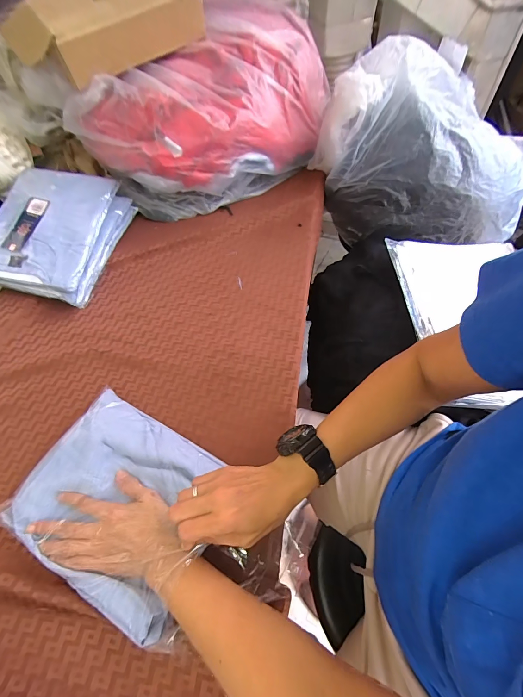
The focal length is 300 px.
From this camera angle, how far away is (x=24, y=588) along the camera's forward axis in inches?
13.76

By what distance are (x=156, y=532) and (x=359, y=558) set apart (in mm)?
336

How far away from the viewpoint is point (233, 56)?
585 millimetres

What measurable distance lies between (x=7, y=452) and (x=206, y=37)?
80.9 centimetres

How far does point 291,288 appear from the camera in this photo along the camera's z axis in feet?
1.957

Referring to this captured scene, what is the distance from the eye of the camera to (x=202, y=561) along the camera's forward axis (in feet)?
1.016

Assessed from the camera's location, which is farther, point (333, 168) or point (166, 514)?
point (333, 168)

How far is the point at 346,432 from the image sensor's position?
1.102 ft

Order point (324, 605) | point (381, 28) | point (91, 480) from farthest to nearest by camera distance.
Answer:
point (381, 28) > point (324, 605) > point (91, 480)

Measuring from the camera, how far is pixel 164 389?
49.9cm

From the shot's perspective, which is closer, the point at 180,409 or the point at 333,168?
the point at 180,409

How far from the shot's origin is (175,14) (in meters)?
0.553

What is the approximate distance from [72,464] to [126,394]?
129mm

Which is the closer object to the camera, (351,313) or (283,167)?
(351,313)

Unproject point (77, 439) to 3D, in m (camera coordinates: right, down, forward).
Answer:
(-0.260, 0.130, 0.419)

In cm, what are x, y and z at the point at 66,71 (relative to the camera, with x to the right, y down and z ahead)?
(-32.9, -46.6, 52.5)

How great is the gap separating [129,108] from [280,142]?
292 millimetres

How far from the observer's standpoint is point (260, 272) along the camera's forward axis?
24.62 inches

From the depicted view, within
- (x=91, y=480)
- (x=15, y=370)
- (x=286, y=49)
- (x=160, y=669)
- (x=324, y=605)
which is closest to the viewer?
(x=160, y=669)

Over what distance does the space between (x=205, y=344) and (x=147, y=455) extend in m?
0.213

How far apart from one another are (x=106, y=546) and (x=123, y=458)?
10.3cm

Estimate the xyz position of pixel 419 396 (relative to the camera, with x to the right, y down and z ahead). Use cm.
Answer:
(17.9, 5.6, 33.7)

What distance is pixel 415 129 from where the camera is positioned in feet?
1.978
